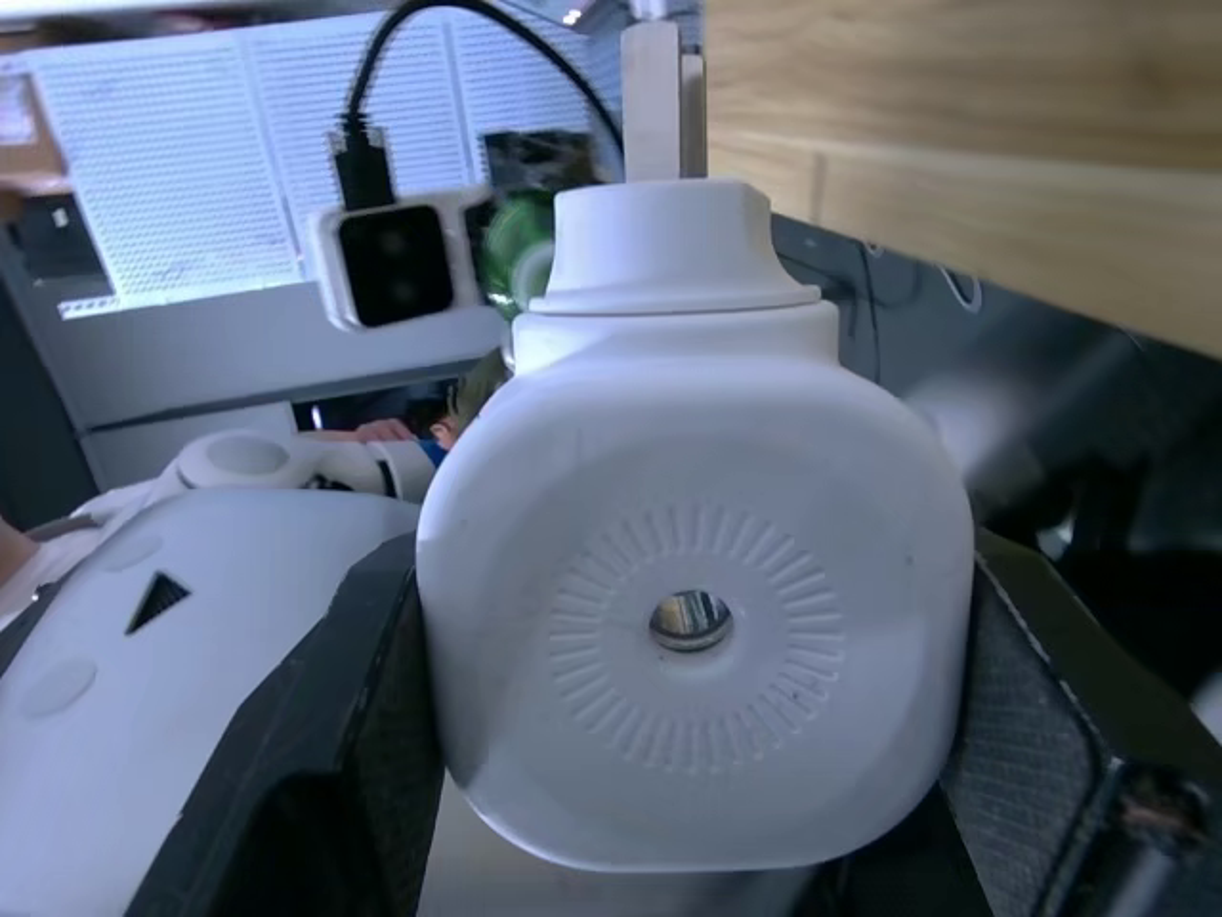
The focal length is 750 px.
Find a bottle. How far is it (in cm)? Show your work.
Pixel: (694, 543)
Opposite edges: (695, 182), (695, 870)
Apparent size = 870 - 182 = 688 px
Physical size ≈ 7.3 cm
Depth = focal length · physical size / apparent size = 750 · 7.3 / 688 = 8.0 cm
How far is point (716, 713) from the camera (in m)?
0.08
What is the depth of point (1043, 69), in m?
0.30
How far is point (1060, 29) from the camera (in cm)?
29.0
